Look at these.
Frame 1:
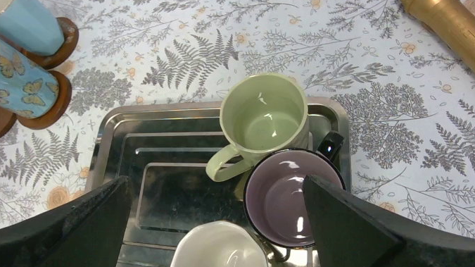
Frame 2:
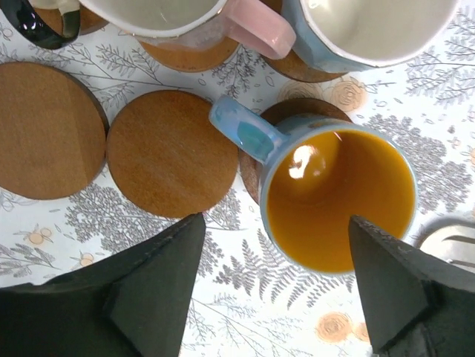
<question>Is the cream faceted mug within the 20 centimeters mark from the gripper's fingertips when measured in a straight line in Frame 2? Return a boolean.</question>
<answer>true</answer>
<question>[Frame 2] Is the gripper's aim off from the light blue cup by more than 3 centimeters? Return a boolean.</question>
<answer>false</answer>
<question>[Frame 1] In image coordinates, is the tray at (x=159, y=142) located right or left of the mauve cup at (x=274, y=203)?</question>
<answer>left</answer>
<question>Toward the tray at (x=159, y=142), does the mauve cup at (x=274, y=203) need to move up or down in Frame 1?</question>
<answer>up</answer>
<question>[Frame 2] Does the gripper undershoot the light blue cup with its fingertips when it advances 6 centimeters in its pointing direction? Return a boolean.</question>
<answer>false</answer>
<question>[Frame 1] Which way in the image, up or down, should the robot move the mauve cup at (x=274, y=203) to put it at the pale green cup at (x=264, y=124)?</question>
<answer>up</answer>
